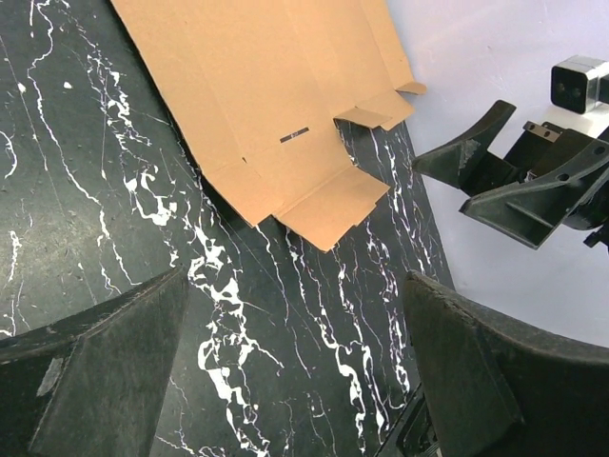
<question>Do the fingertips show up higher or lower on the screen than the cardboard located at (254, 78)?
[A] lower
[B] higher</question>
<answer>A</answer>
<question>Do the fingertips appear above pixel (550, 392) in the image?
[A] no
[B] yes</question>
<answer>B</answer>
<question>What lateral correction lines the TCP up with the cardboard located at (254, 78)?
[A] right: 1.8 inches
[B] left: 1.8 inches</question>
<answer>B</answer>
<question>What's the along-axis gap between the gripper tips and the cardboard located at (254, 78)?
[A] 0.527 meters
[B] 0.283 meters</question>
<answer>B</answer>
